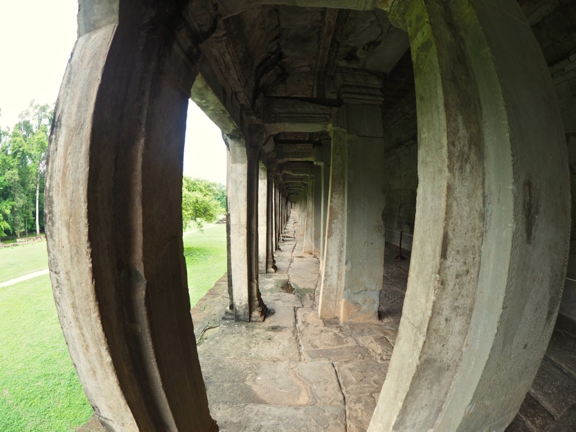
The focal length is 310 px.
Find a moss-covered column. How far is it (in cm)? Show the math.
Position in the image: (253, 232)
Opposite edges: (255, 134), (255, 318)
Apparent size = 318 - 134 = 184 px
True size ~ 262.7 cm
Depth = focal length * true size / apparent size = 310 * 262.7 / 184 = 442.6 cm
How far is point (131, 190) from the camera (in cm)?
164.2
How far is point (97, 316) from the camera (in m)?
1.556
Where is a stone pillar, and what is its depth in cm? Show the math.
Position in the image: (363, 196)
Opposite edges: (363, 73), (363, 319)
Apparent size = 319 - 73 = 246 px
True size ~ 303.1 cm
Depth = focal length * true size / apparent size = 310 * 303.1 / 246 = 382.0 cm
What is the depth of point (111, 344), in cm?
159.3
